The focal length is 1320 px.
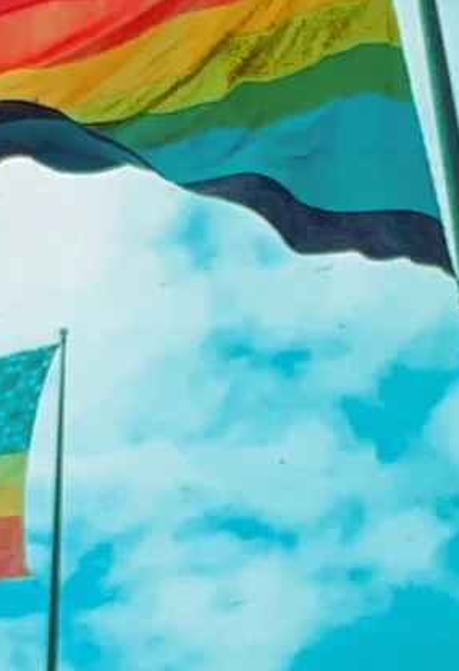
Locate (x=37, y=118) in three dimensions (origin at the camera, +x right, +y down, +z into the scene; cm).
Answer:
(-141, -157, 988)

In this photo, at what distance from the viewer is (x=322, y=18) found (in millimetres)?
10464

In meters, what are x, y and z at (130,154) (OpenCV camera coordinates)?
(-0.72, -1.28, 9.65)

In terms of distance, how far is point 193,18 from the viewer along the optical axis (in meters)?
10.4

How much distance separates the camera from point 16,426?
1542cm

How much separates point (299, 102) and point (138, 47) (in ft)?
4.33

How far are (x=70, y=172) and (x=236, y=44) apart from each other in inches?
61.6

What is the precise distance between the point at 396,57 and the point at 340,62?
1.42 ft

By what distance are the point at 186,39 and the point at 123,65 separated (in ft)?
1.72

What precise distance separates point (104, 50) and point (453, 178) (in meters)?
3.45

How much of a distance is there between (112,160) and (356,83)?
1.89 m

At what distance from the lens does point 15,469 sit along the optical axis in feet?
48.7

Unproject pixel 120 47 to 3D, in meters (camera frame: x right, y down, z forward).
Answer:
(-0.83, -2.15, 10.27)

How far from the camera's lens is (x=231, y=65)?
10.1m

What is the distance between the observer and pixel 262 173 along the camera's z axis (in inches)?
374

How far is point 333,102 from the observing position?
1000 centimetres

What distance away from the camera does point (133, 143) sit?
31.9ft

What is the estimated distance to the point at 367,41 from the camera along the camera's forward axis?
34.0ft
